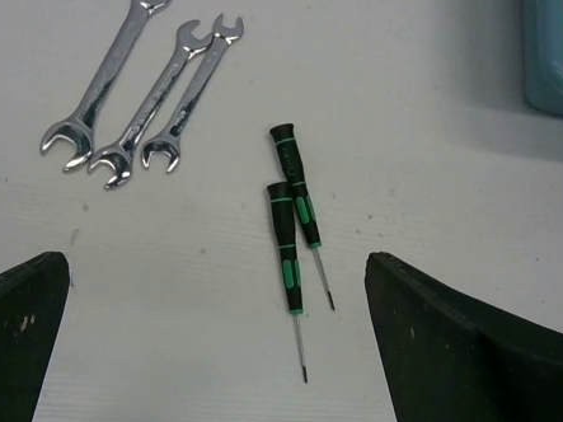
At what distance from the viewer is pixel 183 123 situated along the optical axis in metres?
0.380

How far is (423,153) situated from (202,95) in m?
0.187

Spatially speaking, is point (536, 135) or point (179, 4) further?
point (536, 135)

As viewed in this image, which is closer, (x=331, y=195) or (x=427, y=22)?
(x=331, y=195)

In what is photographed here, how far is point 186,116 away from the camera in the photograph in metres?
0.382

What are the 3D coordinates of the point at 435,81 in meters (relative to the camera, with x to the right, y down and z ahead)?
(0.131, -0.111, 0.438)

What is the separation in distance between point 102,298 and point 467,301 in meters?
0.292

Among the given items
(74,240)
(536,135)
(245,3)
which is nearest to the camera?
(74,240)

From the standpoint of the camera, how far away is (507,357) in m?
0.076

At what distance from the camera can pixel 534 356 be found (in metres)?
0.073

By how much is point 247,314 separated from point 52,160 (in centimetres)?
18.3

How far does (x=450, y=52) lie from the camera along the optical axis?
448mm

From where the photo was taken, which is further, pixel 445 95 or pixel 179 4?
pixel 445 95

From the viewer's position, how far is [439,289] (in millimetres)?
113

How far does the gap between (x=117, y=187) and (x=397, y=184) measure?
0.220 metres

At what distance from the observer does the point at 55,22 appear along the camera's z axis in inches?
14.75

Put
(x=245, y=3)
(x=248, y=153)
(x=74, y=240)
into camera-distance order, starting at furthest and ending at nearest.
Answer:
(x=245, y=3), (x=248, y=153), (x=74, y=240)

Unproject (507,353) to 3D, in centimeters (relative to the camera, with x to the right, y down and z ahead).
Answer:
(3.3, 2.1, 7.7)

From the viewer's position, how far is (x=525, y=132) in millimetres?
447

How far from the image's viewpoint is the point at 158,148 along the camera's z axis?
0.371 meters

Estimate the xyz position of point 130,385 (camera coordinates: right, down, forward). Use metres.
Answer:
(-0.105, 0.121, 0.335)

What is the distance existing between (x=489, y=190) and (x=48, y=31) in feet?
1.245

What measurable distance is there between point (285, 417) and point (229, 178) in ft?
0.586
